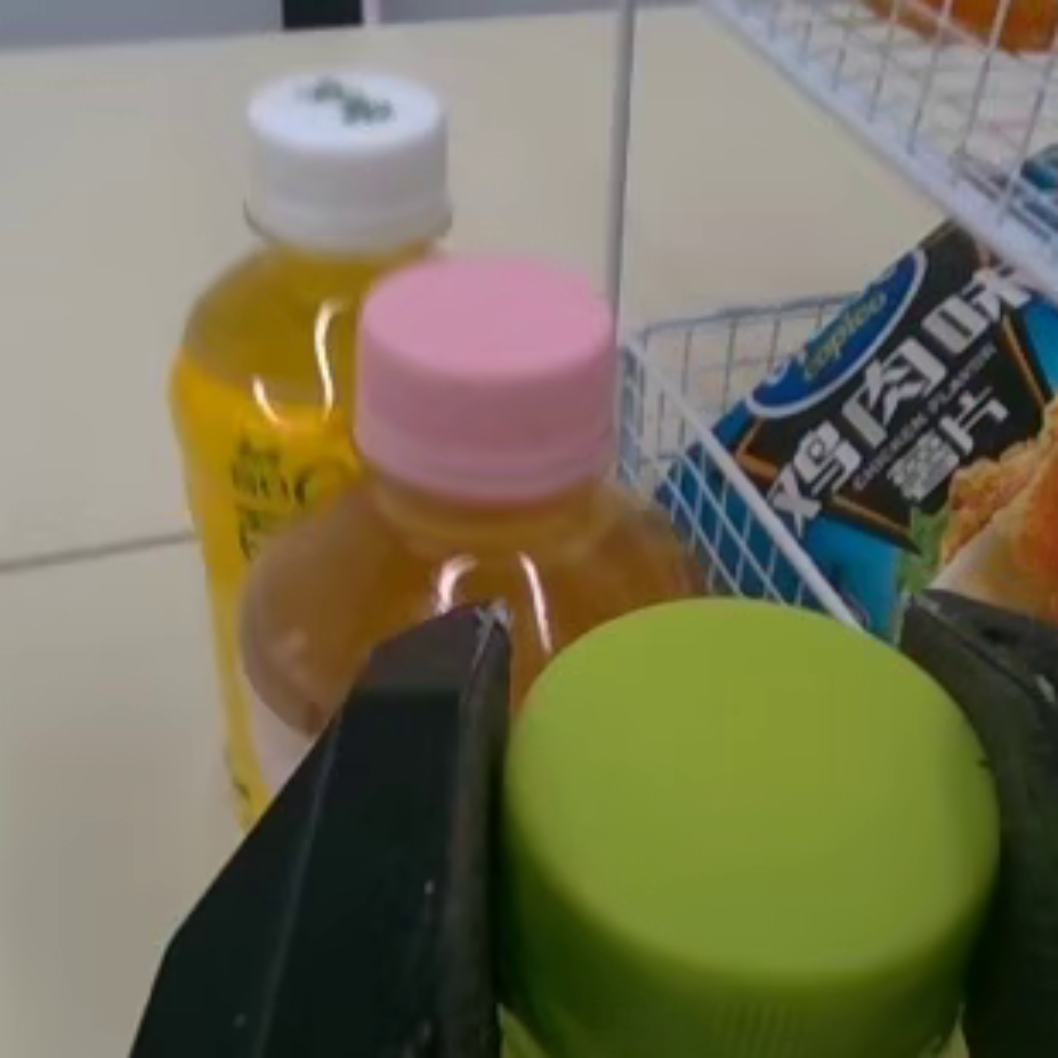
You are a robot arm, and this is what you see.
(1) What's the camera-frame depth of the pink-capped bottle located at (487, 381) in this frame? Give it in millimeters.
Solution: 143
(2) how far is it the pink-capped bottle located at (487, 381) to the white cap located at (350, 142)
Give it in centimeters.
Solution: 6.4
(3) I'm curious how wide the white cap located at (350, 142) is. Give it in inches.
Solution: 1.1
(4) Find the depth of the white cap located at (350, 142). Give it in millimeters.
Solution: 189
